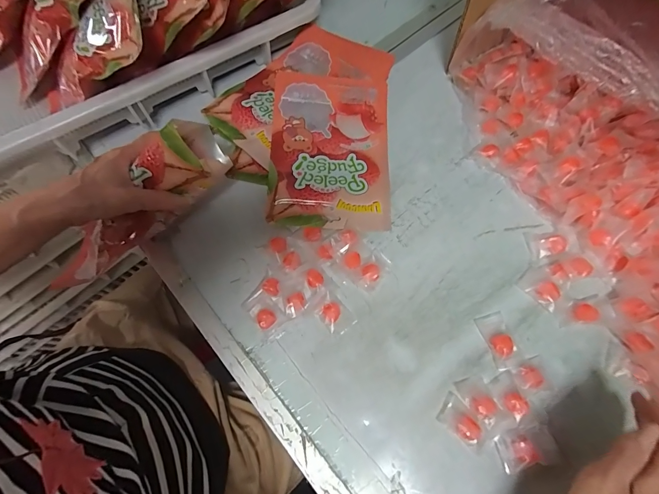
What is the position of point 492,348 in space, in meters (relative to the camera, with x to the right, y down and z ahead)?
(0.177, 0.110, 0.358)

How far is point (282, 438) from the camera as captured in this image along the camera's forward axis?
0.34 meters

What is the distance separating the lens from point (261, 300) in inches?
14.98

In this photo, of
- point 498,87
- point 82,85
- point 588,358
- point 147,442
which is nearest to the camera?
point 147,442

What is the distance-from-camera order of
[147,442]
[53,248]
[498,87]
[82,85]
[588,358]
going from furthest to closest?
[53,248] > [498,87] > [82,85] > [588,358] > [147,442]

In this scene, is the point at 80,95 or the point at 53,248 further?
the point at 53,248

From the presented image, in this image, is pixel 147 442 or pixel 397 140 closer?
pixel 147 442

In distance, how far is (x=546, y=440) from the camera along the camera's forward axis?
0.33 metres

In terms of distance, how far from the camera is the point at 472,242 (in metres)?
0.41

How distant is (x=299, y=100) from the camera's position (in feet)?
1.50

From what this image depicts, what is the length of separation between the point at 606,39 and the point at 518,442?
0.42 metres

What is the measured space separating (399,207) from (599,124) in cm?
27.6

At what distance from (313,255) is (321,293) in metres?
0.05

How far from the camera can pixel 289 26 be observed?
472mm

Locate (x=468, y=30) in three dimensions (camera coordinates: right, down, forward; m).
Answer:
(0.178, -0.276, 0.422)

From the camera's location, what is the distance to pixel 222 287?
1.309 feet

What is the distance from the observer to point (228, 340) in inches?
14.75

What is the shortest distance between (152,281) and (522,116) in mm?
625

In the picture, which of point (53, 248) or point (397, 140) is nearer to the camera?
point (397, 140)

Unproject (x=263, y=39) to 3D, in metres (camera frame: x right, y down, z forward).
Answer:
(-0.093, -0.291, 0.464)

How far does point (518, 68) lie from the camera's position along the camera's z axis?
1.436 feet

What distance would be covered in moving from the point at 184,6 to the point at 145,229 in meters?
0.25

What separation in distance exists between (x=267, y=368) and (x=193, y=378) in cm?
14.3
